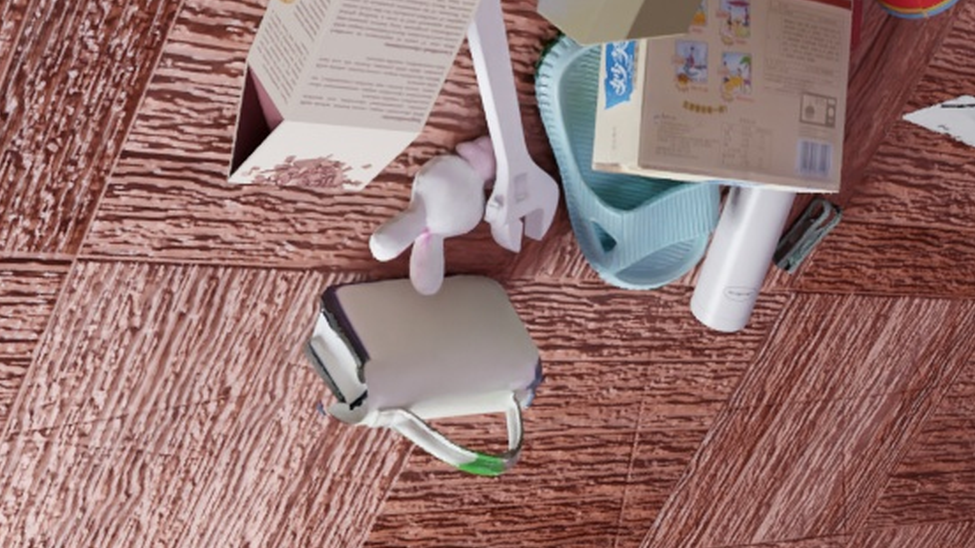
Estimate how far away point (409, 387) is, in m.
1.118
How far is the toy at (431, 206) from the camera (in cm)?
114.8
